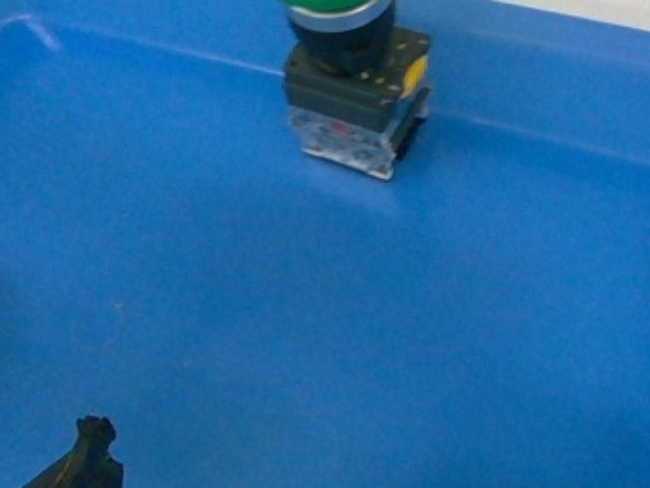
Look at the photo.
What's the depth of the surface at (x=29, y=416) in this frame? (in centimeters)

21.9 centimeters

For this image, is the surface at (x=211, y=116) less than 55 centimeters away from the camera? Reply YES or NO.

YES

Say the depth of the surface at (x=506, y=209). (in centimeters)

22.7 centimeters

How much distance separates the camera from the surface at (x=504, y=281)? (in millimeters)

215 millimeters

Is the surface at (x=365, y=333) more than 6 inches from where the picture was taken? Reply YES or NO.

YES

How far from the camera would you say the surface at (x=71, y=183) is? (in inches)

10.3 inches

